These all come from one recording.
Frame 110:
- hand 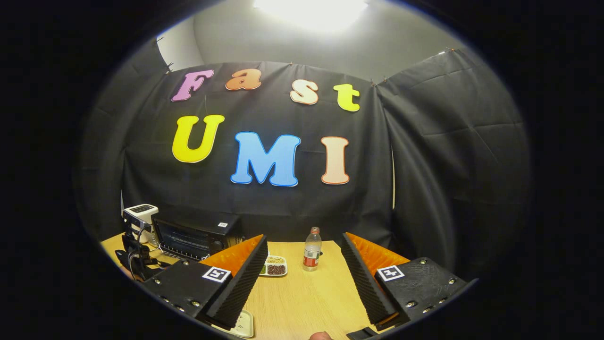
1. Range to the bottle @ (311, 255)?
18.3 in
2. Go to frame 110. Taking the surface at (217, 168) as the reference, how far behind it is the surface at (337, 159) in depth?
5.6 in
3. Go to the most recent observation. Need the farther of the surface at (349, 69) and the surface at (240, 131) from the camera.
The surface at (349, 69)
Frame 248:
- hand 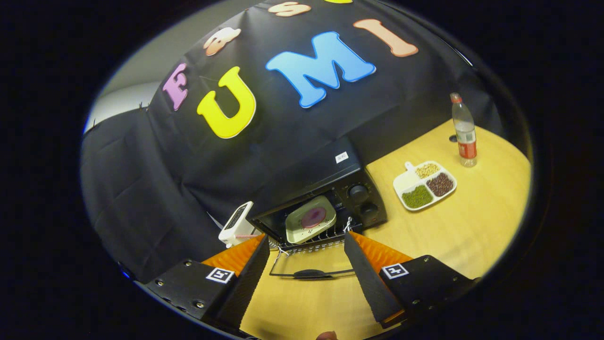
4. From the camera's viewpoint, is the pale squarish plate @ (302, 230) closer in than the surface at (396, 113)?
Yes
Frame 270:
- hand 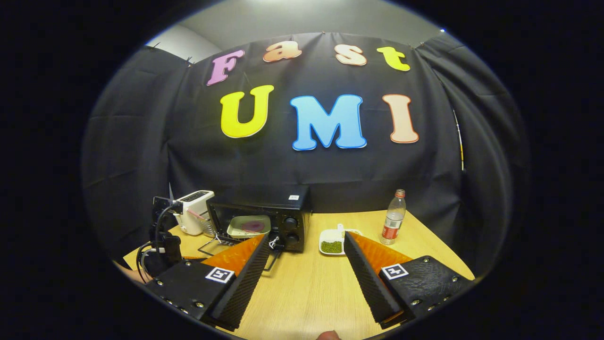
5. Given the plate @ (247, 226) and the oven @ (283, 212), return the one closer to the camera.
The oven
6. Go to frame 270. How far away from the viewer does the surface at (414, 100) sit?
22.7 in
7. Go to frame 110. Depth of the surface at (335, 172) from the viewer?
32.5 in
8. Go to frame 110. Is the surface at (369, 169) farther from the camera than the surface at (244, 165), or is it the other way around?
The surface at (369, 169)
